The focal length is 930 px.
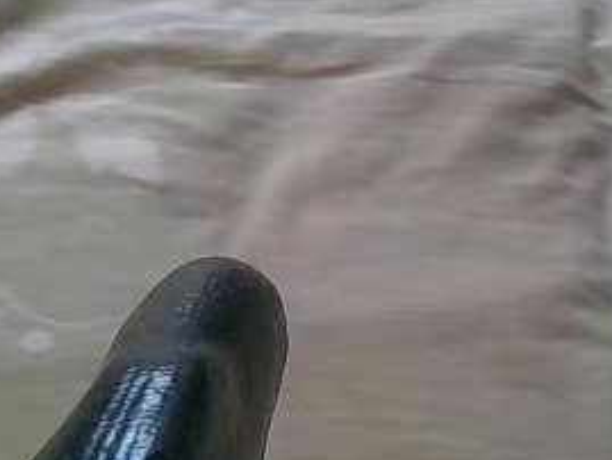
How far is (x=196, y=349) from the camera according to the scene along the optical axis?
7.9 centimetres

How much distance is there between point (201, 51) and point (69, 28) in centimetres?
5.7

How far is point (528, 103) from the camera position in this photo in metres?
0.385

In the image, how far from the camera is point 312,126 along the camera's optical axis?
1.229 feet

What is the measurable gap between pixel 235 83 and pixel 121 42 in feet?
0.176

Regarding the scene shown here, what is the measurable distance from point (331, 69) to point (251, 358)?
0.316 meters

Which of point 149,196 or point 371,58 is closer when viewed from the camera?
point 149,196

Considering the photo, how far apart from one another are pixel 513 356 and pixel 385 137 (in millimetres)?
111

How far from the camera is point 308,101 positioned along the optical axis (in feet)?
1.258

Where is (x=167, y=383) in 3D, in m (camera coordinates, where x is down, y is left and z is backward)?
(0.012, 0.011, -0.073)

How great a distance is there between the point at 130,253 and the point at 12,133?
0.251 feet

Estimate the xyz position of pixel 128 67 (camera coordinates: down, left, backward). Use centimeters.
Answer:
(-6.7, 7.2, -39.3)

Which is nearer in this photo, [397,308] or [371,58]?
[397,308]

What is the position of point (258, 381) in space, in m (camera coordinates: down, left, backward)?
(0.015, 0.005, -0.093)

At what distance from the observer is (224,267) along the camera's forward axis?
0.334 ft

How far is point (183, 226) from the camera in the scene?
1.114 feet

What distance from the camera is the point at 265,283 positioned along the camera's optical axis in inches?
4.07

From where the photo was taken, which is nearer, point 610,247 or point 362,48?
point 610,247

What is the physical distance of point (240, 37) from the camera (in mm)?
409

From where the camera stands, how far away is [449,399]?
292mm

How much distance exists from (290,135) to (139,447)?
1.015 feet
